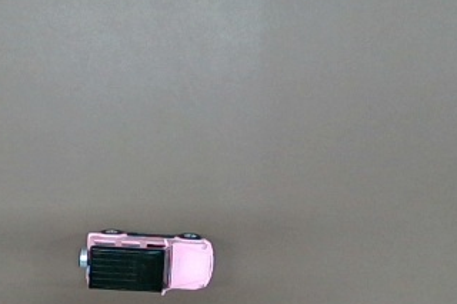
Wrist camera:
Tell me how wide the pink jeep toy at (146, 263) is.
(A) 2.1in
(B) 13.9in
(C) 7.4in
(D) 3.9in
A
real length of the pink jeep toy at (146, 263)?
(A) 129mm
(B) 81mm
A
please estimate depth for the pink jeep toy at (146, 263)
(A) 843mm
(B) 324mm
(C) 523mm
C
